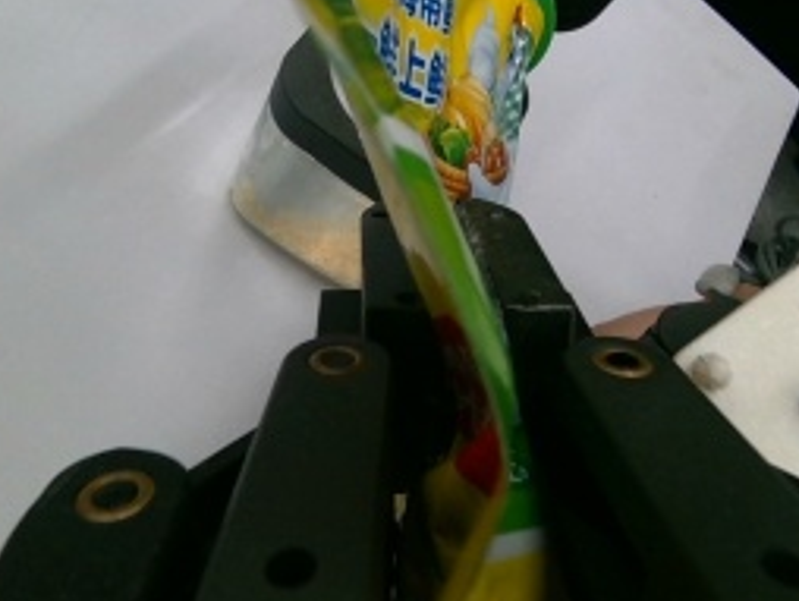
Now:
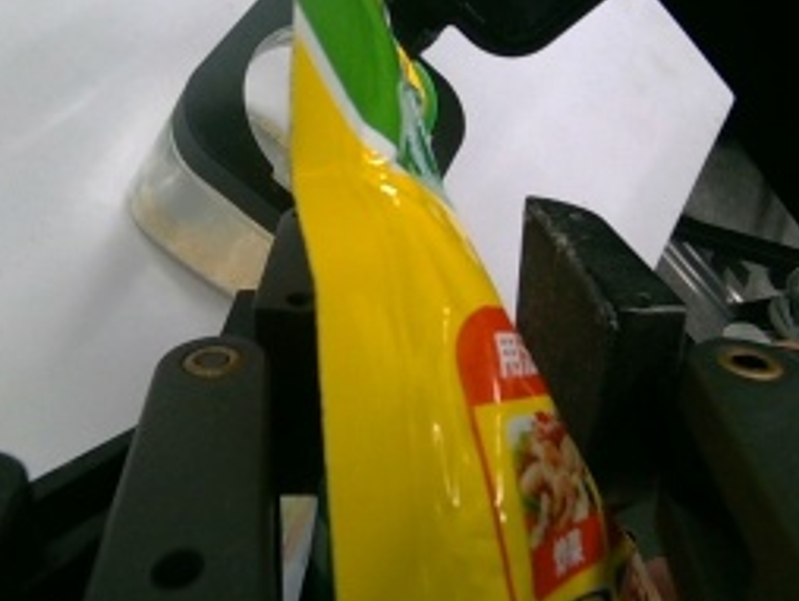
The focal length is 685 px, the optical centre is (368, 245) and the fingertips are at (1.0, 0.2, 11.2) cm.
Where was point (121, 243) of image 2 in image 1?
[224, 232]
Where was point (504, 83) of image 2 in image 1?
[566, 87]
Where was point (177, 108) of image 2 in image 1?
[275, 89]
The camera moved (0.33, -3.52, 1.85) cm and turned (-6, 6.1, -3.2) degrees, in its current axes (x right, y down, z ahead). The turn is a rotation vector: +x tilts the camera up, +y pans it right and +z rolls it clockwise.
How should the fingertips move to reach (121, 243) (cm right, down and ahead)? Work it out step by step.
Same point in image 1: (224, 232)
Lens distortion: small
Corrected for the turn = (224, 232) rotated by (6, -6.1, 3.2) degrees = (147, 148)
Parallax in y = 148 - 243 = -95 px
Pixels from centre = 148 - 245 = -97 px
Depth = (focal length * move down - pixels from centre * move ahead) / parallax = (685 * (-3.52) - (-97) * 1.85) / (-95) = (-2411.2 - (-179.45)) / (-95) = -2231.75 / (-95) = 23.5 cm
Right of the camera = (x - centre x) * depth / focal length = (121 - 368) * 23.5 / 685 = -8.5 cm
Down from the camera = (y - centre y) * depth / focal length = (243 - 245) * 23.5 / 685 = -0.1 cm
Offset = (right, down, depth) - fingertips = (-8.5, -0.1, 23.5) - (1.0, 0.2, 11.2) = (-9.5, -0.3, 12.3) cm
Between the fingers? no
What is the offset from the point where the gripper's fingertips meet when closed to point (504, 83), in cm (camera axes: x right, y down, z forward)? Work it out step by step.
Same point in image 1: (566, 87)
Lens distortion: small
Corrected for the turn = (566, 87) rotated by (6, -6.1, 3.2) degrees = (504, 24)
Parallax in y = 24 - 83 = -59 px
Pixels from centre = 24 - 245 = -221 px
Depth = (focal length * move down - pixels from centre * move ahead) / parallax = (685 * (-3.52) - (-221) * 1.85) / (-59) = (-2411.2 - (-408.85)) / (-59) = -2002.35 / (-59) = 33.9 cm
Right of the camera = (x - centre x) * depth / focal length = (504 - 368) * 33.9 / 685 = 6.7 cm
Down from the camera = (y - centre y) * depth / focal length = (83 - 245) * 33.9 / 685 = -8.0 cm
Offset = (right, down, depth) - fingertips = (6.7, -8.0, 33.9) - (1.0, 0.2, 11.2) = (5.7, -8.2, 22.7) cm
Between the fingers? no
